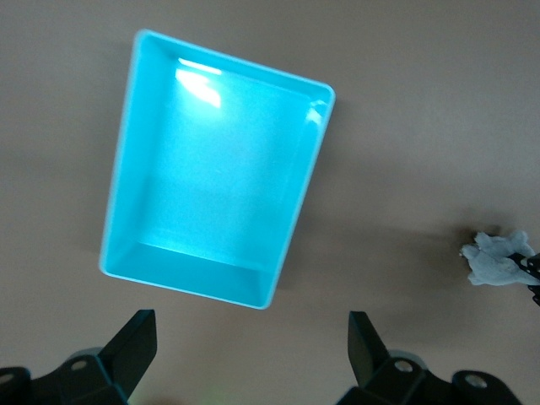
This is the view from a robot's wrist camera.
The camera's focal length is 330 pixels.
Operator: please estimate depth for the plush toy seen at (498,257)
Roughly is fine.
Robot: 535 millimetres
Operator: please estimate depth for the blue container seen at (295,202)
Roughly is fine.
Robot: 448 millimetres
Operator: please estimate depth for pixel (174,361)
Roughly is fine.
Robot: 616 millimetres
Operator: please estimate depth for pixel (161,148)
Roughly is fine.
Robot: 505 millimetres
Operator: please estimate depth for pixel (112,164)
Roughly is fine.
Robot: 508 millimetres
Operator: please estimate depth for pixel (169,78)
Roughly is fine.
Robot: 478 millimetres
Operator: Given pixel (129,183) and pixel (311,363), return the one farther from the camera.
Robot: pixel (311,363)
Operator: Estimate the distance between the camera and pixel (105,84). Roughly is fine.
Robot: 476 millimetres
